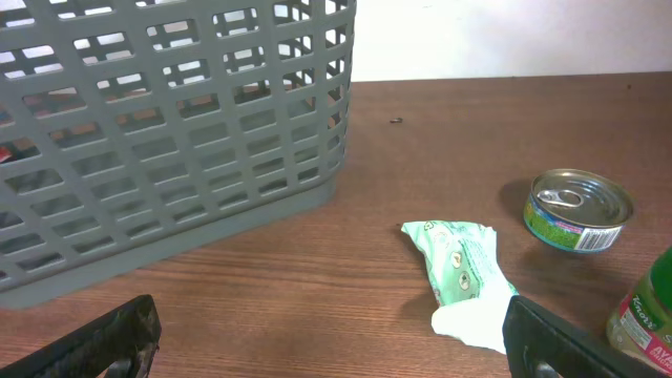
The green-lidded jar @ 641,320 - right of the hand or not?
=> Yes
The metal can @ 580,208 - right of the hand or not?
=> Yes
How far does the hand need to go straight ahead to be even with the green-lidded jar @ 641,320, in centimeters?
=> Roughly 7.4 cm
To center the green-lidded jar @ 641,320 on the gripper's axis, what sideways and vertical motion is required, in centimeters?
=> 17.6 cm to the right / 7.9 cm down
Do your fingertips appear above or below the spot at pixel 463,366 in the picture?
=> Above
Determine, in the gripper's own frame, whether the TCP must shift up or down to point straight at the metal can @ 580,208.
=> Down
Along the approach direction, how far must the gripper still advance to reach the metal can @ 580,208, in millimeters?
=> Roughly 182 mm
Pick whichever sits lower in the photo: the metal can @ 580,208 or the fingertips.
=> The fingertips
